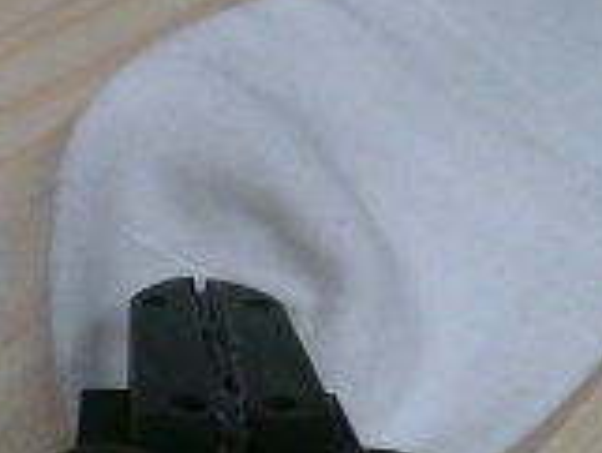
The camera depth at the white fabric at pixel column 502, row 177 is 6in.
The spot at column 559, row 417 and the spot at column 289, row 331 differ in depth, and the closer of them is the spot at column 289, row 331.
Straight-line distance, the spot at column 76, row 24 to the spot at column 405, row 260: 3in.
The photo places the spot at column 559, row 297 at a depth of 6in.
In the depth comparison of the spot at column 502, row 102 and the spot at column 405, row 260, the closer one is the spot at column 405, row 260.
